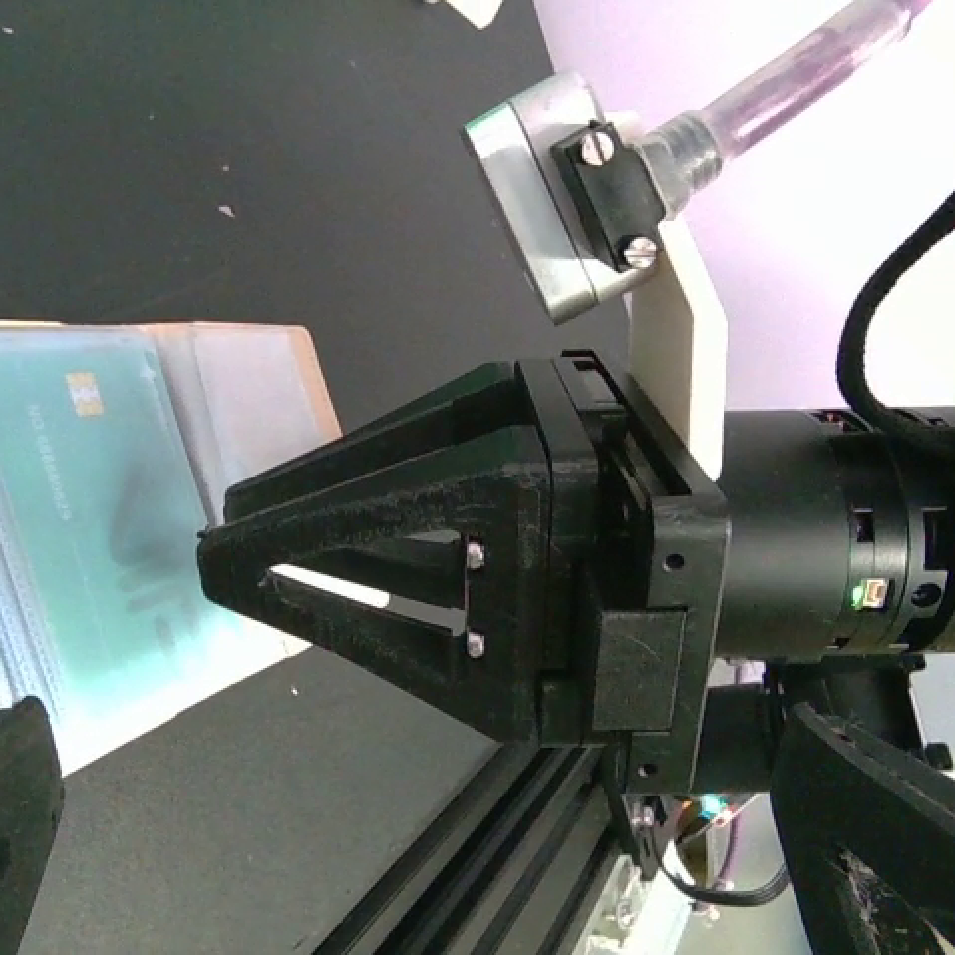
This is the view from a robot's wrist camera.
Based on the photo, the length of the teal credit card near (66, 407) is estimated at 9 cm.
In camera coordinates, the teal credit card near (66, 407) has a depth of 18 cm.
